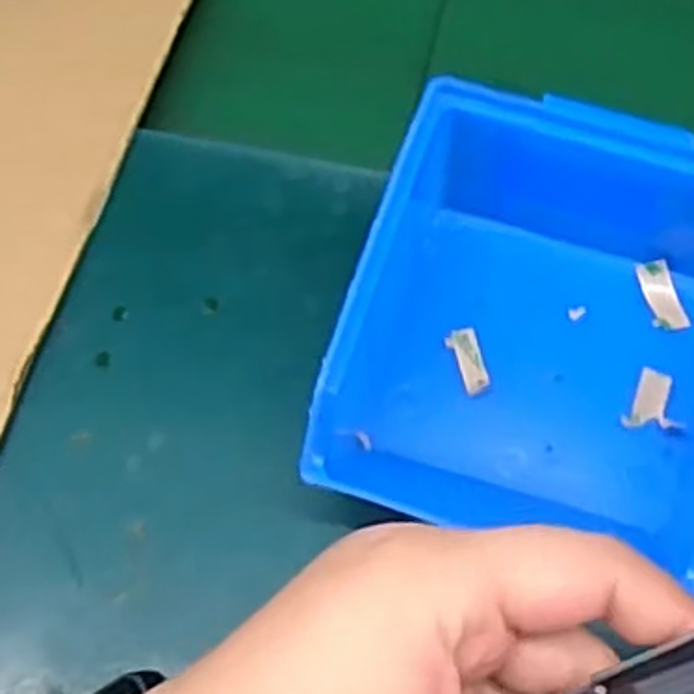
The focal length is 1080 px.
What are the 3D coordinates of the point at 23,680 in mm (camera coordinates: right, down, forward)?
(-98, 101, 330)

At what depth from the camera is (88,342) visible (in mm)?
375

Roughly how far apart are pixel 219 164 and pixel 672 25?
0.206 meters

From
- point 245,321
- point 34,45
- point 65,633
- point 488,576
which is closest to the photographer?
point 488,576

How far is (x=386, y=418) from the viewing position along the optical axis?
1.175ft

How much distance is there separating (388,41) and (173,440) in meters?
0.191

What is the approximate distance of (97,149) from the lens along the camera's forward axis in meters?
0.405

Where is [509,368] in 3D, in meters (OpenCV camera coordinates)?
(0.055, 0.007, 0.367)

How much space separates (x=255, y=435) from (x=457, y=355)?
0.073 metres

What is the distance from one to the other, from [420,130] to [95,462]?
0.486 feet

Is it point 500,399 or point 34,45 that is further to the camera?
point 34,45

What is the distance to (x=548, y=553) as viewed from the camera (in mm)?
224

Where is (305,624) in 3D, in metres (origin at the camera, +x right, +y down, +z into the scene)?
(-0.008, 0.056, 0.218)

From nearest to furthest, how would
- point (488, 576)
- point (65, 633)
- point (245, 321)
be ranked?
point (488, 576), point (65, 633), point (245, 321)

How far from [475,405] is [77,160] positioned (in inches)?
6.71

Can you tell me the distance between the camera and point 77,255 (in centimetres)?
38.7

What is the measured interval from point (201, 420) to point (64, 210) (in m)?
0.095

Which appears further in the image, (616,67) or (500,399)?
(616,67)

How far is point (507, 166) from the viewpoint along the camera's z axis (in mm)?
360

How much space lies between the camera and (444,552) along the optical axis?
0.221 metres

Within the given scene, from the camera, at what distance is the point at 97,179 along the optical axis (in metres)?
0.400

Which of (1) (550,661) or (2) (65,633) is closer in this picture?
(1) (550,661)

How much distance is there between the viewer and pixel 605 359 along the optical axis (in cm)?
36.9
